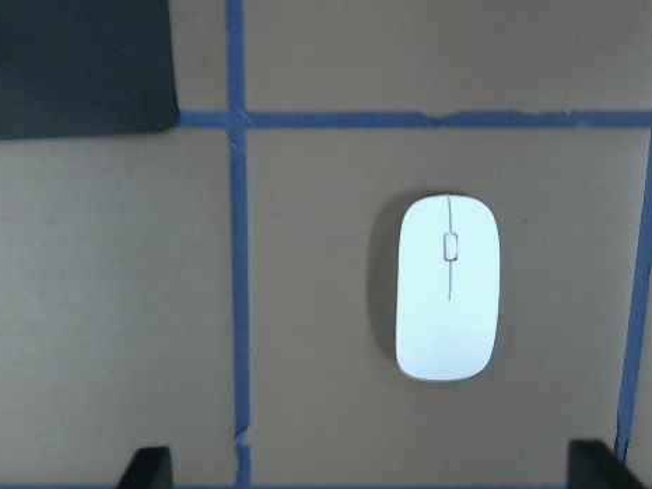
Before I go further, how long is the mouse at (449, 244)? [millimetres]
Somewhere around 108mm.
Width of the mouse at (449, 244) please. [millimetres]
Probably around 56mm.
